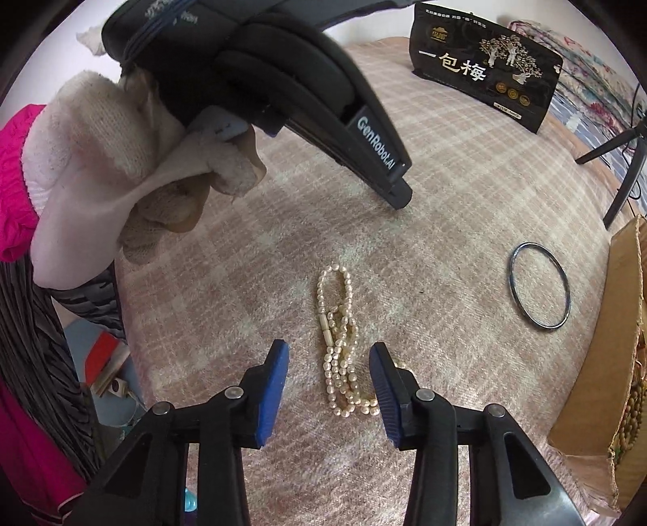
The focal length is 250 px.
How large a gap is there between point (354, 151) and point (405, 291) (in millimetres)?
95

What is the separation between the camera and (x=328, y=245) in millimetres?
161

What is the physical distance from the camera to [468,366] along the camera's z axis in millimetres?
120

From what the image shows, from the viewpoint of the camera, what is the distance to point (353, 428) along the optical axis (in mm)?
115

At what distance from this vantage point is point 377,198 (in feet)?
0.568

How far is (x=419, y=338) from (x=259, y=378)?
9.0cm

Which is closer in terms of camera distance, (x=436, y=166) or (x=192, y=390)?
(x=192, y=390)

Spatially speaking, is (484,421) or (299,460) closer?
(484,421)

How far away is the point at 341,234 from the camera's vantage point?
0.164 meters

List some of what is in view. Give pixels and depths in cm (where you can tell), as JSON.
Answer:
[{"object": "cardboard box", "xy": [607, 356]}, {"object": "pink plaid blanket", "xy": [445, 202], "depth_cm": 16.7}, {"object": "pearl necklace", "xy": [339, 347]}]

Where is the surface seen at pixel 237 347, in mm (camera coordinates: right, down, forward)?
(-52, 40, 139)

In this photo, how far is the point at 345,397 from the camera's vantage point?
12.2 cm

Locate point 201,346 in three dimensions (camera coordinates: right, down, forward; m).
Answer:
(-0.078, 0.041, 0.140)

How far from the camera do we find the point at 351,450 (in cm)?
11.0

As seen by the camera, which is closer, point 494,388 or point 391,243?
point 494,388

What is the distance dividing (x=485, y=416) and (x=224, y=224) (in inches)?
7.78

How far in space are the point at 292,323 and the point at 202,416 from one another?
0.273 feet

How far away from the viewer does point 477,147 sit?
19.7 cm
